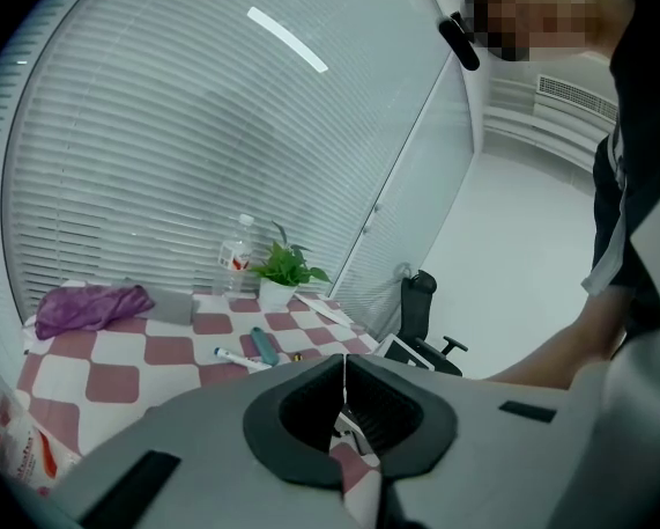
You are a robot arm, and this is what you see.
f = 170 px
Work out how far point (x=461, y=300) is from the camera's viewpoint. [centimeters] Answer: approximately 131.6cm
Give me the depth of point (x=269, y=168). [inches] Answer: approximately 16.5in
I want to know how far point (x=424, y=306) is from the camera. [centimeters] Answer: approximately 142.4cm
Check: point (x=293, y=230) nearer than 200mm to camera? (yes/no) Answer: no
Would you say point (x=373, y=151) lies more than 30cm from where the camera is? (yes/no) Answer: yes
